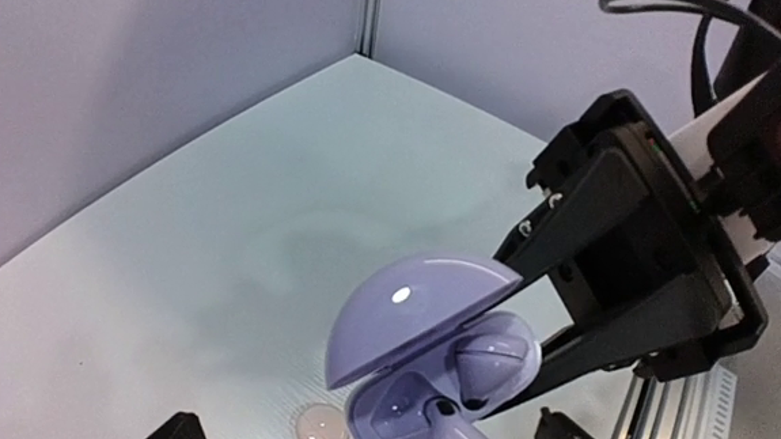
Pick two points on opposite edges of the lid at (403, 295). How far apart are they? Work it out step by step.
True size ~ 1.9 cm
Opposite edges: (387, 267), (431, 345)
Size in pixels = sqrt((431 - 387)**2 + (345 - 267)**2) = 90 px
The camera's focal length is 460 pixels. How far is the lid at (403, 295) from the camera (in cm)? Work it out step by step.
Distance from the camera = focal length * true size / size in pixels = 460 * 1.9 / 90 = 9.7 cm
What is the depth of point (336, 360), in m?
0.088
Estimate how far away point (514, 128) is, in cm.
80.6
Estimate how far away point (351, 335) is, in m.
0.089
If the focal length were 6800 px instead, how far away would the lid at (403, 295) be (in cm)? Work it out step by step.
Distance from the camera = focal length * true size / size in pixels = 6800 * 1.9 / 90 = 143.6 cm
